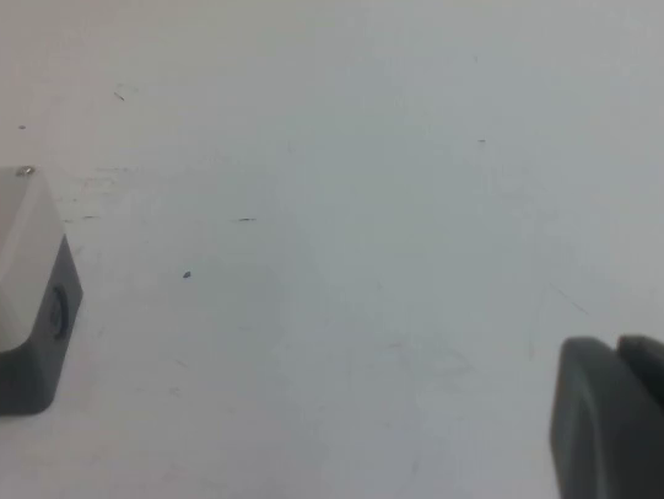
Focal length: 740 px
For this photo, is the surface at (58,25) or the surface at (387,317) closer to the camera?
the surface at (387,317)
How far off is the surface at (562,47) from whoever took this picture?
50.4 centimeters
What is the depth value of the surface at (616,418)?
7.3 centimeters
Which has the larger distance to the camera, the surface at (374,481) or the surface at (154,127)?
the surface at (154,127)
Quick one: depth of the surface at (485,65)?
48.9 centimeters
What's the length of the vector from the surface at (58,25) to the surface at (616,418)?
56.9 centimeters
